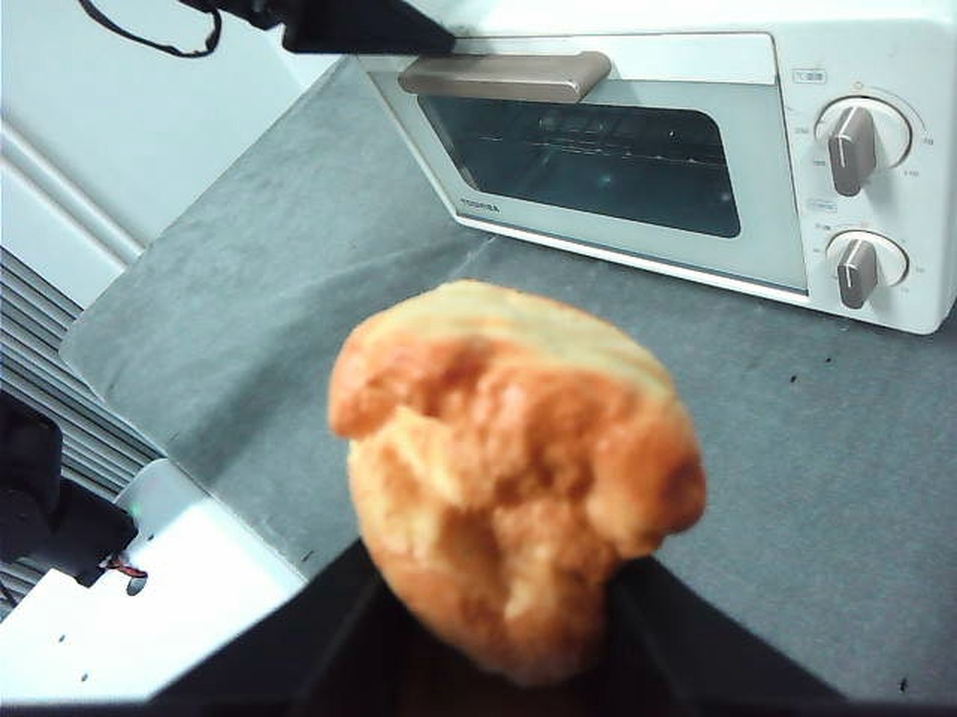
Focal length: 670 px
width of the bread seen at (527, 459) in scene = 46mm
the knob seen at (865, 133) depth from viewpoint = 261mm
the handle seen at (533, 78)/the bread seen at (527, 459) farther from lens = the handle
